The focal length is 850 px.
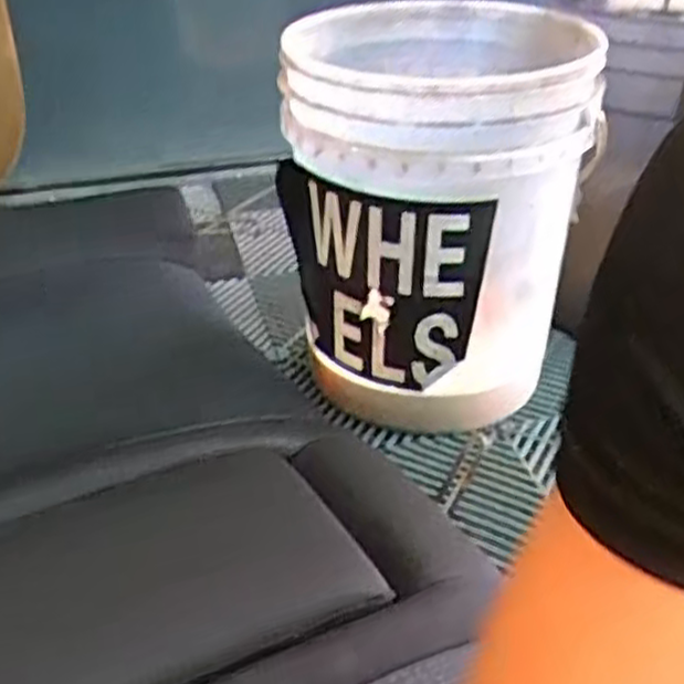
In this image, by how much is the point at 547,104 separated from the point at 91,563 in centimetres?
49.3

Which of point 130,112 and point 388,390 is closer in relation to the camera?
point 388,390

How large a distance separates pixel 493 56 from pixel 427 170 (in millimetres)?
265

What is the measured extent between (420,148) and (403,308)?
167 millimetres

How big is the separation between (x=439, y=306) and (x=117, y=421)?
1.314ft

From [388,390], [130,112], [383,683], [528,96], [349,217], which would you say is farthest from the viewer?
[130,112]

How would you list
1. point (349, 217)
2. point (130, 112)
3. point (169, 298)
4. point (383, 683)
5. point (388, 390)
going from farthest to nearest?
point (130, 112)
point (169, 298)
point (388, 390)
point (349, 217)
point (383, 683)

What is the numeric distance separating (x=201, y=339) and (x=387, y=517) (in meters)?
0.349

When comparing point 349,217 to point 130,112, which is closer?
point 349,217

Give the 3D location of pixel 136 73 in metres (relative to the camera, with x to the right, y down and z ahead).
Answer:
(-0.262, -0.343, 1.074)

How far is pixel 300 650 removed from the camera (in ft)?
1.704

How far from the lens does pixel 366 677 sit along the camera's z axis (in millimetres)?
508

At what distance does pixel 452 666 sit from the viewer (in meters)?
0.524

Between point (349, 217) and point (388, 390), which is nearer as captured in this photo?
point (349, 217)

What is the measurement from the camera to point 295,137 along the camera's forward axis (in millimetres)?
726

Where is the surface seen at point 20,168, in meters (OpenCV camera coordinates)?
(-0.468, -0.253, 1.220)

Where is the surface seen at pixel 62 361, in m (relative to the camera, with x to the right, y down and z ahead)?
(-0.310, 0.022, 0.932)

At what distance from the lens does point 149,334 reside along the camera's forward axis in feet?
3.157

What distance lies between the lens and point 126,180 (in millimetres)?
1350

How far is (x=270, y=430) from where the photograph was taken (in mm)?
722

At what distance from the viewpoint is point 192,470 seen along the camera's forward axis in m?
0.638

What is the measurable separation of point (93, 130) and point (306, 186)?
1.638 feet

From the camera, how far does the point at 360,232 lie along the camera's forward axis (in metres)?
0.741
